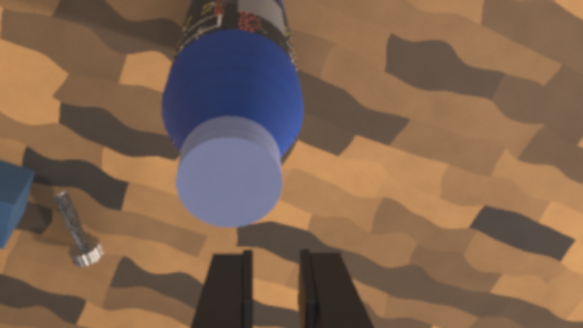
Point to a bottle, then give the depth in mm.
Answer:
[233,100], 180 mm

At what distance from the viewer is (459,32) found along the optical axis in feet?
1.028

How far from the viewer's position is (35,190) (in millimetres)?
345

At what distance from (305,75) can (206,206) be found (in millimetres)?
162

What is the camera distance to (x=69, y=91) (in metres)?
0.315

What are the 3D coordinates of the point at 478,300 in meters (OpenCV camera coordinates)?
(0.124, 0.090, 0.410)

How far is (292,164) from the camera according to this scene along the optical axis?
34.7cm

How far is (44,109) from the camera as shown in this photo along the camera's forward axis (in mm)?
319

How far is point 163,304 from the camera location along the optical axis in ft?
1.296

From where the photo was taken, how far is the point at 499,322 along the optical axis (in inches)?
16.59

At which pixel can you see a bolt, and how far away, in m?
(83, 242), 0.351 m

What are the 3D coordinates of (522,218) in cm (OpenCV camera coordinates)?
(14.1, 3.3, 37.7)

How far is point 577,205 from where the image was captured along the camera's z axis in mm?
375
